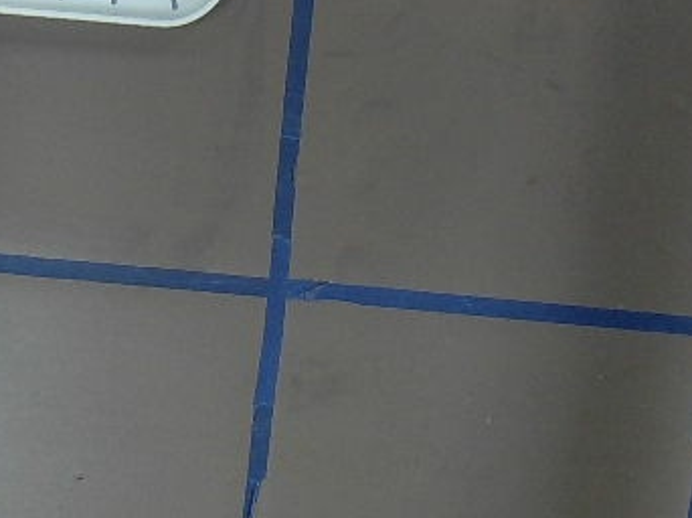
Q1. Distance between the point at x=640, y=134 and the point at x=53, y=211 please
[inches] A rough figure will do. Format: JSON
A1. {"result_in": 12}

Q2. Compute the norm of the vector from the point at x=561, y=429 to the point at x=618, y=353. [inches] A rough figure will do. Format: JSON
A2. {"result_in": 2}

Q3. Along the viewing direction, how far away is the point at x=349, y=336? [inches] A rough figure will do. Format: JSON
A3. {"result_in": 19}

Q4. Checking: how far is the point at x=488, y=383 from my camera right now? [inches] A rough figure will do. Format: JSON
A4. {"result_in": 20}

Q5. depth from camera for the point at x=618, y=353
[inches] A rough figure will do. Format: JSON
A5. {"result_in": 20}

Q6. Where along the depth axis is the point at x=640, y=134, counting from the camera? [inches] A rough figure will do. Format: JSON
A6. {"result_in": 20}

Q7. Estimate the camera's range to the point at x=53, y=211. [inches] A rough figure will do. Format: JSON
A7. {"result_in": 18}

